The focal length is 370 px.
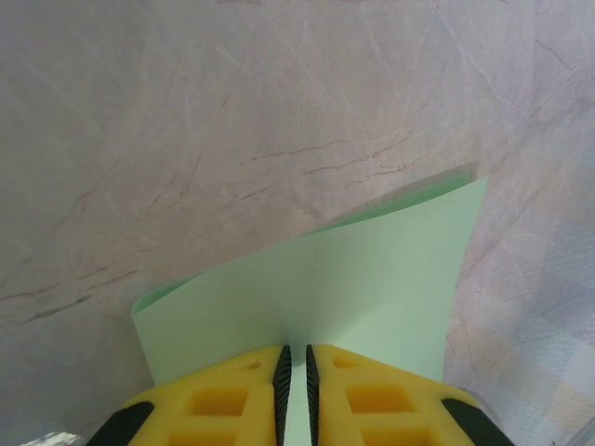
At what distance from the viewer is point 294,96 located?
0.220 feet

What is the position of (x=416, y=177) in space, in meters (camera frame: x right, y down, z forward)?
(0.032, -0.012, 0.094)

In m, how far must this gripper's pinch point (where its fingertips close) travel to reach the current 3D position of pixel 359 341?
0.03

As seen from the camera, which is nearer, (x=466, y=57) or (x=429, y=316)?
(x=466, y=57)

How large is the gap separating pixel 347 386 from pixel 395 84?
0.207 ft

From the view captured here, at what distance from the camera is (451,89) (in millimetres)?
89

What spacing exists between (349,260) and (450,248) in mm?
44

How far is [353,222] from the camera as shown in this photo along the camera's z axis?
8.8 centimetres

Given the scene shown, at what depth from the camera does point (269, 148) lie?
0.224ft

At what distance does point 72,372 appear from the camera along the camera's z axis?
0.06 metres

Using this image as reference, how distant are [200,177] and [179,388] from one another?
0.129 ft

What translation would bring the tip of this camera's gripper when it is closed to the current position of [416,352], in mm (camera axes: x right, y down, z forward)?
(44, 11, 38)

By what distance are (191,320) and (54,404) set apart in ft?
0.09

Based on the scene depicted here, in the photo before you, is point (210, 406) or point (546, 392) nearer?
point (210, 406)

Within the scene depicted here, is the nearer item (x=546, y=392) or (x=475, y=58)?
(x=475, y=58)

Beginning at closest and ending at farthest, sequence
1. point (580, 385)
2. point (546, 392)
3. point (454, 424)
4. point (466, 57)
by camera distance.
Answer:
point (454, 424) < point (466, 57) < point (546, 392) < point (580, 385)

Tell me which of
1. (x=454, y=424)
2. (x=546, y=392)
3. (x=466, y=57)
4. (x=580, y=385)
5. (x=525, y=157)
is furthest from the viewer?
(x=580, y=385)

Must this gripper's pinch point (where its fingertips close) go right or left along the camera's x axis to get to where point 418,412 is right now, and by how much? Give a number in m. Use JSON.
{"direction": "right", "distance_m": 0.020}

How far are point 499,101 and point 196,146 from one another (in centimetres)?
8.7

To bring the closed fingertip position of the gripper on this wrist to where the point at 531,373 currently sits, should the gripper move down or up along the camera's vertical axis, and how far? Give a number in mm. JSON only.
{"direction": "down", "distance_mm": 58}

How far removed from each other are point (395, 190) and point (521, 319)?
134mm

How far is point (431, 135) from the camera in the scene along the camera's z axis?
9.2cm

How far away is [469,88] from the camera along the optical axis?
0.09 metres

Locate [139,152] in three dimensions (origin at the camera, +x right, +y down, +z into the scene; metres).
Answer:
(-0.024, -0.011, 0.057)

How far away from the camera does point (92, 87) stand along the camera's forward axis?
5.0 cm

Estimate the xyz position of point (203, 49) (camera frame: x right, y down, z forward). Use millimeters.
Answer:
(-14, -27, 56)

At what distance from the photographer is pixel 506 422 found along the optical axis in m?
0.24
